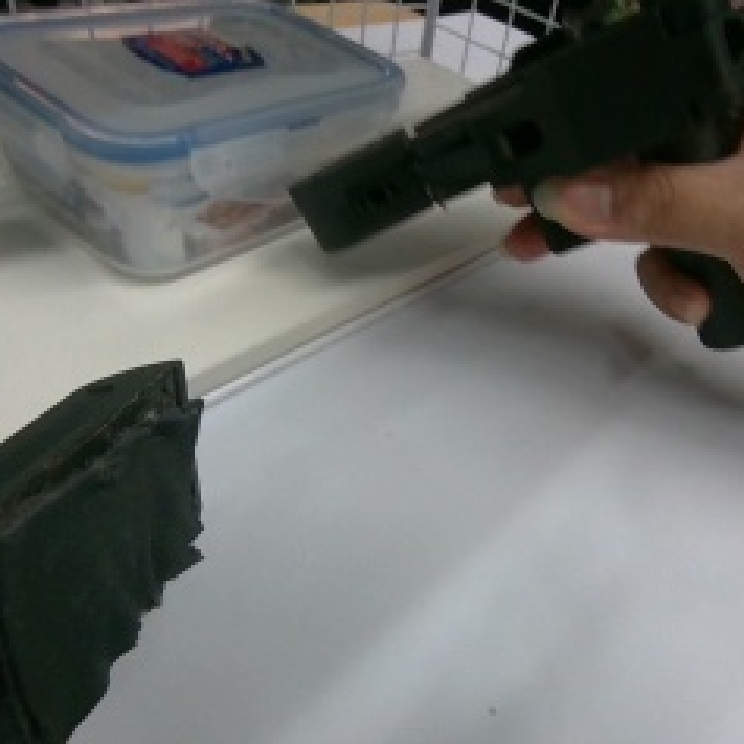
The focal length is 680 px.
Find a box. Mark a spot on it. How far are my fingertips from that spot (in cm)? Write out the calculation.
Where the fingertips would meet: pixel (519, 412), depth ≈ 11.4 cm
Box: pixel (180, 117), depth ≈ 19.0 cm
Forward = object depth − fingertip depth = 19.0 − 11.4 = 7.6 cm
Right of the fingertips ≈ -8.8 cm
Down from the fingertips ≈ -7.8 cm
Straight-line distance = √(forward² + right² + down²) = √(7.6² + (-8.8)² + (-7.8)²) = 14.0 cm
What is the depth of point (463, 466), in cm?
20.5
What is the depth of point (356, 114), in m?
0.233
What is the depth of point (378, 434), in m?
0.208
